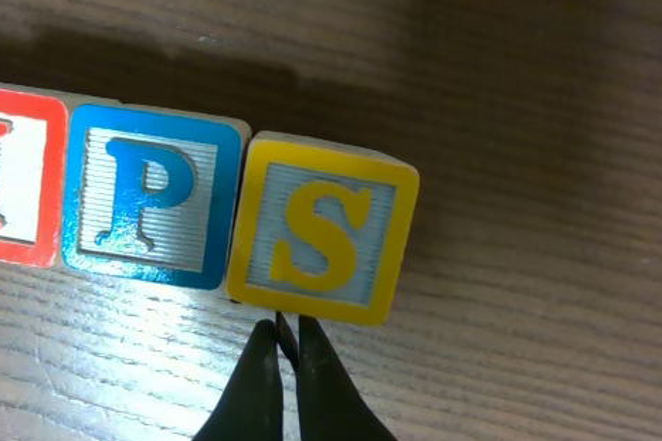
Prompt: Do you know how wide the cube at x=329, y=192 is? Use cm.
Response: approximately 2.9 centimetres

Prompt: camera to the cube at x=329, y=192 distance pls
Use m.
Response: approximately 0.078 metres

